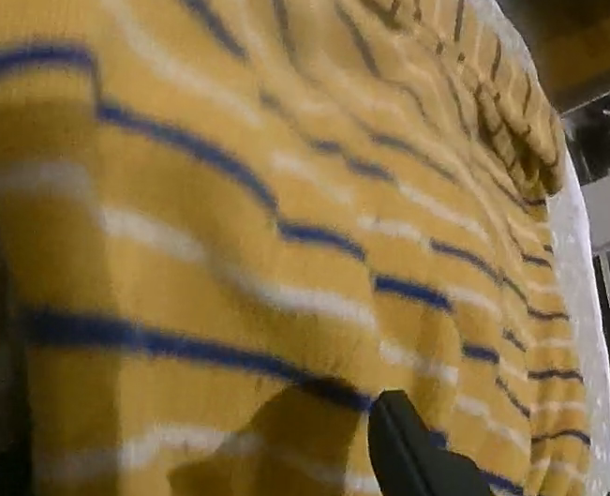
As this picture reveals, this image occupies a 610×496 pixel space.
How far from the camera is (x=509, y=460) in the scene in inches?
8.65

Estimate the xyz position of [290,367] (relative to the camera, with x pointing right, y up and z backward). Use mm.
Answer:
(-3, -28, -133)

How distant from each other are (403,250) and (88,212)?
0.112 meters

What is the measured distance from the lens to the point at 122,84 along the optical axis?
10.5cm

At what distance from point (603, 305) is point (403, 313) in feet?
6.044

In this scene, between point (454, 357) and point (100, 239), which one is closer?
point (100, 239)

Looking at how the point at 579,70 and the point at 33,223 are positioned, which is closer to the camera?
the point at 33,223

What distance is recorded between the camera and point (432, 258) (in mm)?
193

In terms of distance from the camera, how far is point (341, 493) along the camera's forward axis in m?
0.140

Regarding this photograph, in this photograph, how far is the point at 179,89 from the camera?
0.118 meters

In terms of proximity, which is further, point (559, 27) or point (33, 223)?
point (559, 27)

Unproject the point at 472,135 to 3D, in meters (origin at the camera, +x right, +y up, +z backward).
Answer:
(0.108, 0.071, -0.352)

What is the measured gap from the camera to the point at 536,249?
0.381m

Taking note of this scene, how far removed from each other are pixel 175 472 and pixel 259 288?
43mm

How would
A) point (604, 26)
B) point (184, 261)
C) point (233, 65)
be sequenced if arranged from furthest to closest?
point (604, 26) → point (233, 65) → point (184, 261)

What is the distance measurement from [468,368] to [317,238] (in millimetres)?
91

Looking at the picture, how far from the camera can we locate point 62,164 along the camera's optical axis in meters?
0.086

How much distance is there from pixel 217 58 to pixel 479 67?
0.930ft

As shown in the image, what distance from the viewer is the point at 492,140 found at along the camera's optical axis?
39.1cm

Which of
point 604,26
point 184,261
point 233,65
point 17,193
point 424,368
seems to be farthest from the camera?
point 604,26

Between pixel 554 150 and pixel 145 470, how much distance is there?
1.394 ft

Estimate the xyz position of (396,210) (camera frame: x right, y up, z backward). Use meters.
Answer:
(0.030, 0.012, -0.187)

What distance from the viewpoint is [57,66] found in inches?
3.44
